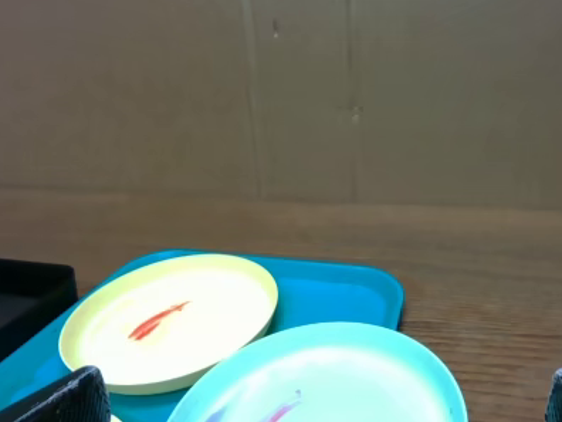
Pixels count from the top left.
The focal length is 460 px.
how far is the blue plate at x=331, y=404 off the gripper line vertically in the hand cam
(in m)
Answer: Shift 0.168 m down to line up.
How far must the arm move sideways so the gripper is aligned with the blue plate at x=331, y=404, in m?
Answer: Close to 0.003 m right.
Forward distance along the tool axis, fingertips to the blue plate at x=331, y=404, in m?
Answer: Around 0.160 m forward.
